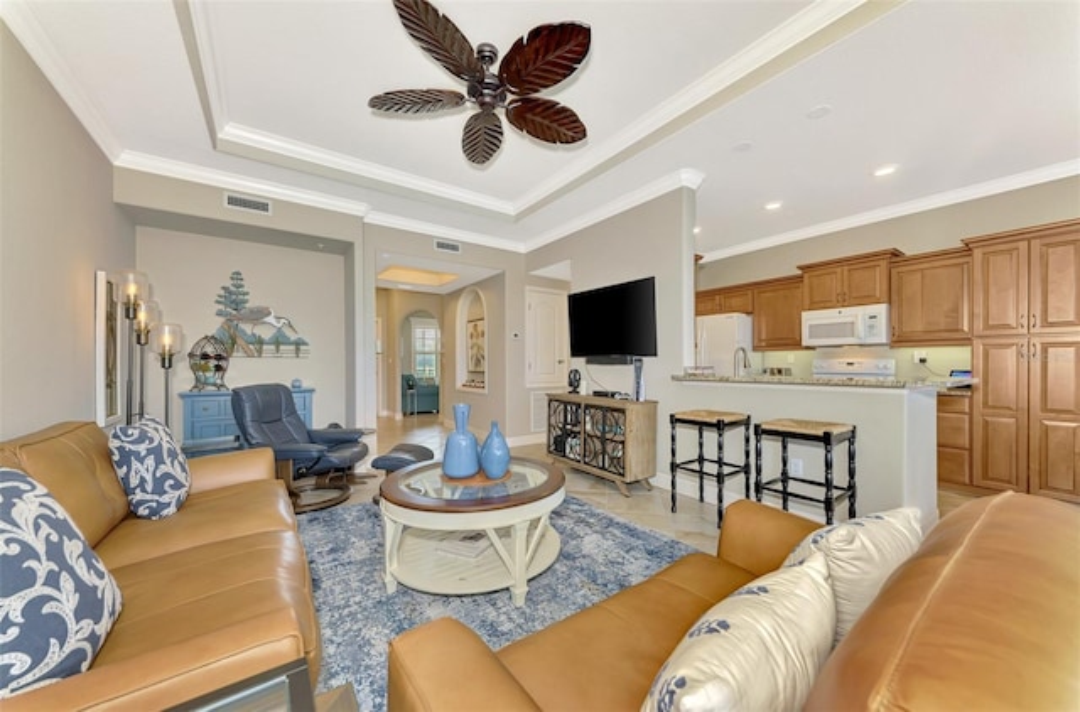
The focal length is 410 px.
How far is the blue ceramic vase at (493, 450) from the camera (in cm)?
225.2
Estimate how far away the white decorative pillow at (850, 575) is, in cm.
85.3
